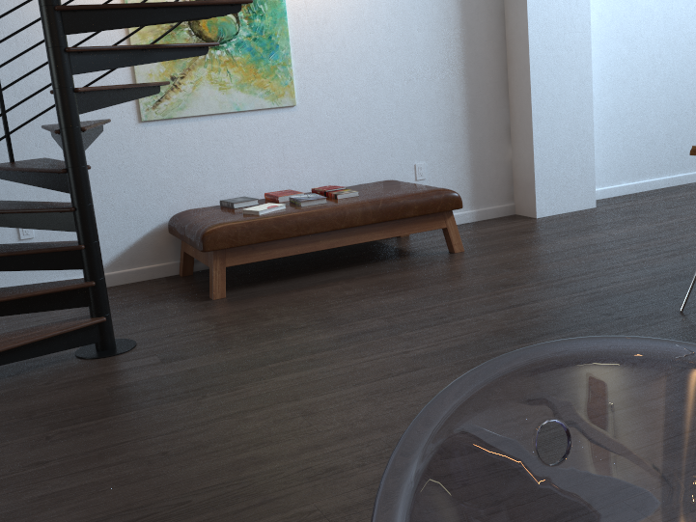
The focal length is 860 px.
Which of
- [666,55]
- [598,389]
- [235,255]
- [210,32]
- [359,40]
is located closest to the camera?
[598,389]

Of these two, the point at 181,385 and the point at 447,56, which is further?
the point at 447,56

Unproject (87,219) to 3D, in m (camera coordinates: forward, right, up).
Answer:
(4.20, -1.26, 0.20)

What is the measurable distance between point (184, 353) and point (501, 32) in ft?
12.9

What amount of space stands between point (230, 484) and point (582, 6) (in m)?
5.21

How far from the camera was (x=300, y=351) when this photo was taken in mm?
4041

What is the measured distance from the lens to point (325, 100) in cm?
621

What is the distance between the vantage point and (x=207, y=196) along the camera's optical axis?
5.97 metres

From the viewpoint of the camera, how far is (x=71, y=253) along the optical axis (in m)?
4.24

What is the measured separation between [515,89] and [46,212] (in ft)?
12.8

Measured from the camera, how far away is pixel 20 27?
5.33 meters

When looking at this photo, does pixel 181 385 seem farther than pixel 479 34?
No

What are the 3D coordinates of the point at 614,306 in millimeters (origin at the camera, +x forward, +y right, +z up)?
(4272, 1342, -229)

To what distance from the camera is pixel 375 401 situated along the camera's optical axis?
334 centimetres

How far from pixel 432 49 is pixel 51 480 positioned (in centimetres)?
458

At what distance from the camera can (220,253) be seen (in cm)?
518

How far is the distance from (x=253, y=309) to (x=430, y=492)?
14.1 feet

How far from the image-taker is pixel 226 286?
5490mm

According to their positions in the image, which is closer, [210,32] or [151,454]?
[151,454]

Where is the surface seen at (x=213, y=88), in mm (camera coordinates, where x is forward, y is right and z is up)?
(5861, -912, 1176)

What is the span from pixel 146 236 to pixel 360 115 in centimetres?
179

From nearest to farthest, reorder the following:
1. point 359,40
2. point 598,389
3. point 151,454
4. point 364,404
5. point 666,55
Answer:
point 598,389 < point 151,454 < point 364,404 < point 359,40 < point 666,55

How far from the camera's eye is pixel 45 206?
4286 mm
